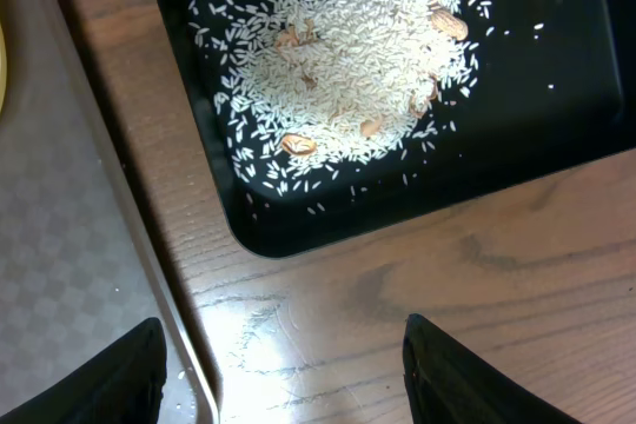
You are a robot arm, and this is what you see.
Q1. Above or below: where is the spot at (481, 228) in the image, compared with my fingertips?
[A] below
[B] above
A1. [B] above

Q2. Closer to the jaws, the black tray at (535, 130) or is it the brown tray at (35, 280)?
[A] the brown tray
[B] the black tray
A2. [A] the brown tray

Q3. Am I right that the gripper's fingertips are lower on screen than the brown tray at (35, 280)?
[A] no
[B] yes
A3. [B] yes

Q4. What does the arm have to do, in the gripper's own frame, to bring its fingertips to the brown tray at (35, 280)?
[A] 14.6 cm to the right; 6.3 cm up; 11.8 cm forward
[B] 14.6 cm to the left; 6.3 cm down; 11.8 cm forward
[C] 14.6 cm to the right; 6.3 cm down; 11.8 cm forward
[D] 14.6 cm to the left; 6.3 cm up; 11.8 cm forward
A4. [B] 14.6 cm to the left; 6.3 cm down; 11.8 cm forward

